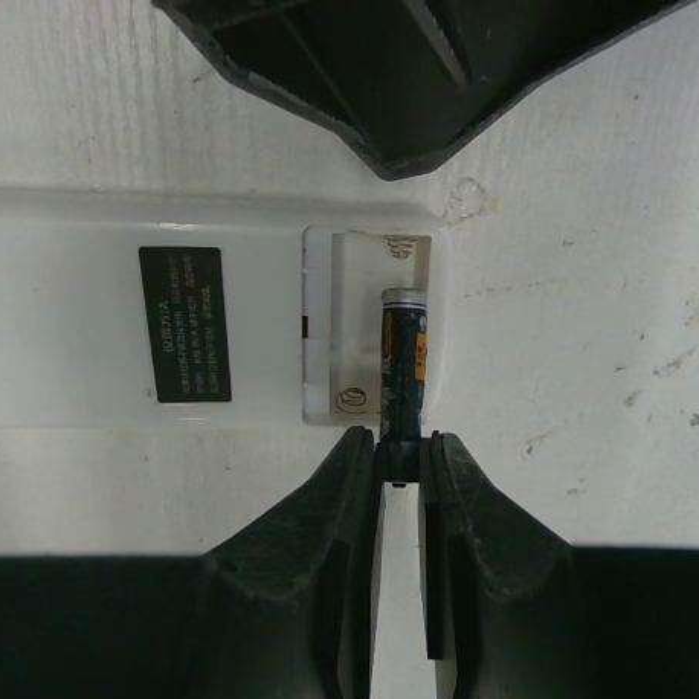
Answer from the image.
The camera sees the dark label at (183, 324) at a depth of 15 cm.
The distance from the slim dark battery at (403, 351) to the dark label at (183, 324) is 5 cm.
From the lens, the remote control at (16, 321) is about 14 cm away.
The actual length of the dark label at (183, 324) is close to 4 cm.
